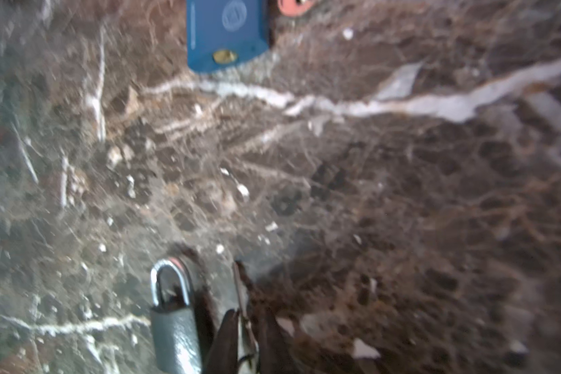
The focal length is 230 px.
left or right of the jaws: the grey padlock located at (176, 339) Left.
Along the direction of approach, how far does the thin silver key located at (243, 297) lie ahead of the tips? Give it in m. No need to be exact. Approx. 0.01 meters.
